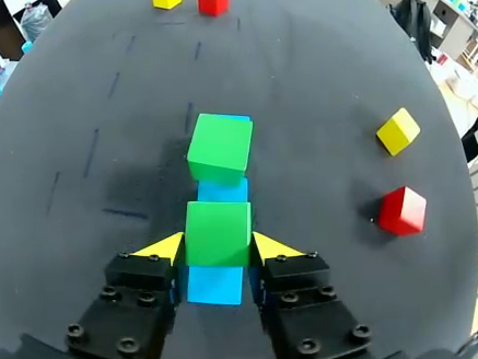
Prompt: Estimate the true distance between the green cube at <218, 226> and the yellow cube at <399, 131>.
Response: distance from the green cube at <218, 226> to the yellow cube at <399, 131> is roughly 7.4 inches

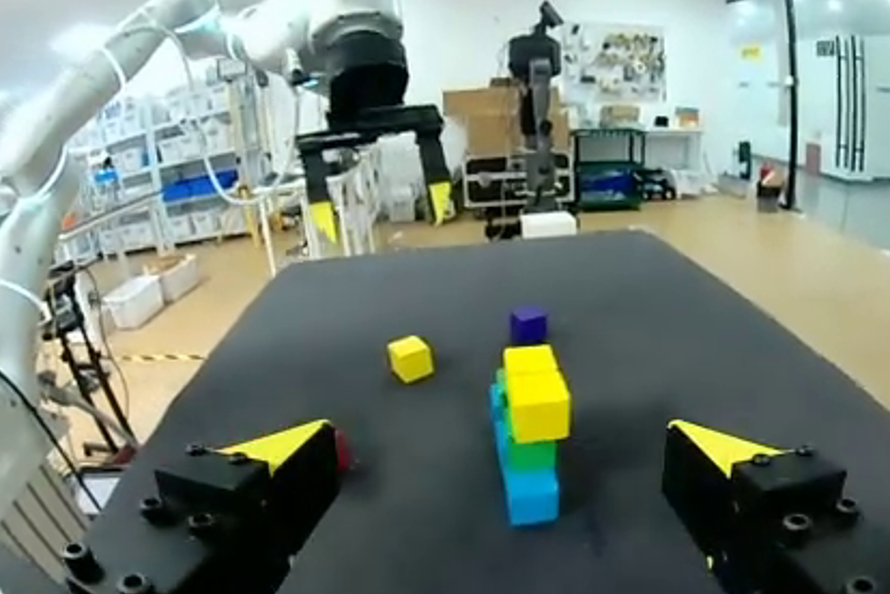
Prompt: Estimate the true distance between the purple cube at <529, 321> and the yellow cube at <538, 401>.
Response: distance from the purple cube at <529, 321> to the yellow cube at <538, 401> is roughly 9.0 inches

